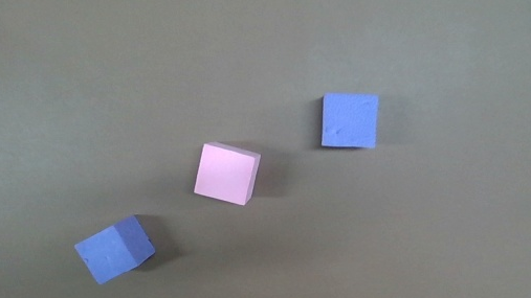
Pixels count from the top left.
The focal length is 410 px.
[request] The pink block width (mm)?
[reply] 67 mm
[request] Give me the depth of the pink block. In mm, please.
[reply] 470 mm
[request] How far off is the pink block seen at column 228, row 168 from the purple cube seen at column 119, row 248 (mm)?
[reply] 168 mm
